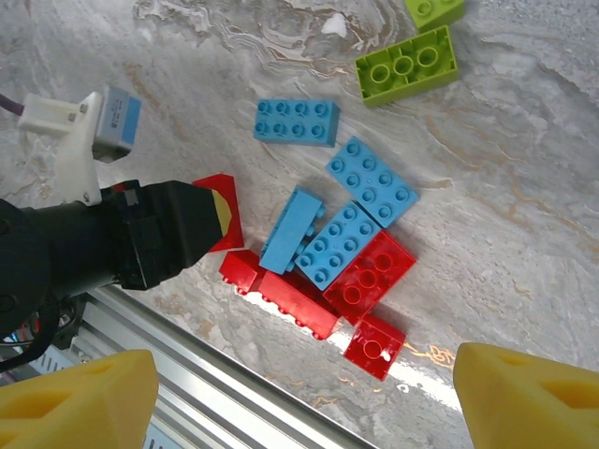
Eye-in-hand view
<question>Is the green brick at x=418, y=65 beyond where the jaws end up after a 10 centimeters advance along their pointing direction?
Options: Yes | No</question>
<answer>Yes</answer>
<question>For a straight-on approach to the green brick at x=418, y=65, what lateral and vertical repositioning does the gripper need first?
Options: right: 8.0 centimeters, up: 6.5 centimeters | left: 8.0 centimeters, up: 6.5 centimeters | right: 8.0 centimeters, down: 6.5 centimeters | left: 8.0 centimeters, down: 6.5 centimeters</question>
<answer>right: 8.0 centimeters, up: 6.5 centimeters</answer>
